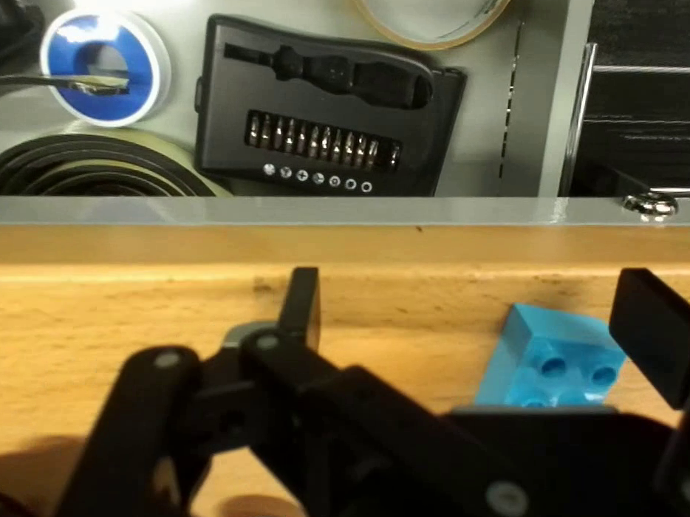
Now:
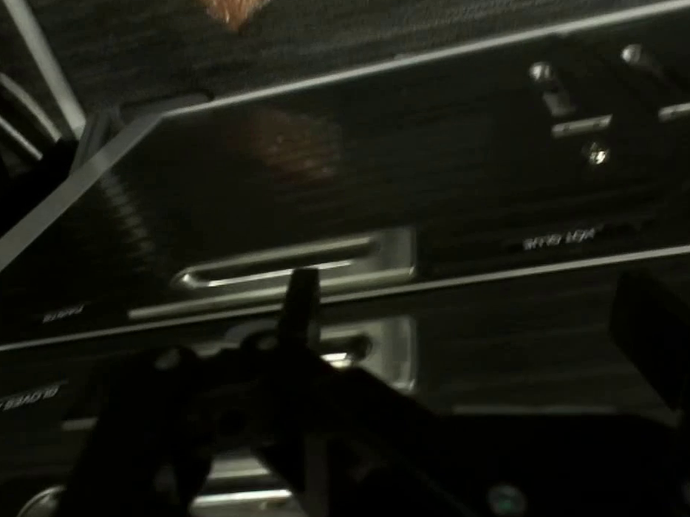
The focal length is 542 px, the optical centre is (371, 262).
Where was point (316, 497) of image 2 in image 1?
on the gripper
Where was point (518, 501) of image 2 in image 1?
on the gripper
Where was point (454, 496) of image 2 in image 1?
on the gripper
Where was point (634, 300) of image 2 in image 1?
on the gripper
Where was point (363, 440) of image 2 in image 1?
on the gripper
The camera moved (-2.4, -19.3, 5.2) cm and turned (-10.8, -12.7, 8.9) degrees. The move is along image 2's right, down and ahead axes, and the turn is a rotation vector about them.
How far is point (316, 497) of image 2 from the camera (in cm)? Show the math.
Match in image 1: it moves with the camera, so can't triangulate
Depth ≈ 9.9 cm
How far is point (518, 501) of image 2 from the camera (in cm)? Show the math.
Match in image 1: it moves with the camera, so can't triangulate
Depth ≈ 6.6 cm
